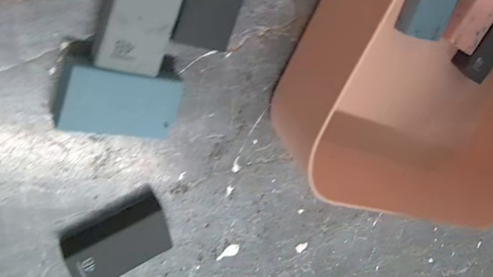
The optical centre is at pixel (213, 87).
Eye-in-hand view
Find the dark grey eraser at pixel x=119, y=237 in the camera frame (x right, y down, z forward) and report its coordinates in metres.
-0.040, 0.064, 0.209
